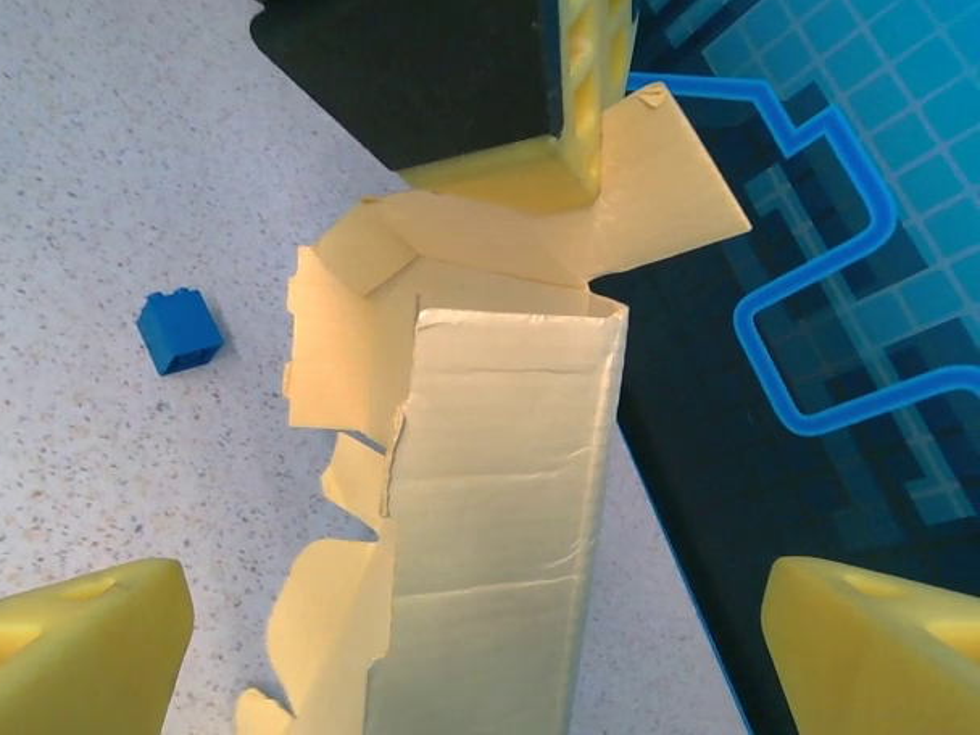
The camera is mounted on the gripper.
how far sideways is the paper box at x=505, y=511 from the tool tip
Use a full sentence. The lateral offset of the paper box at x=505, y=511 from the gripper fingertips is 0.2 inches to the right.
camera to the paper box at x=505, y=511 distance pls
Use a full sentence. Along the camera's viewing axis, the paper box at x=505, y=511 is 4.4 inches out.
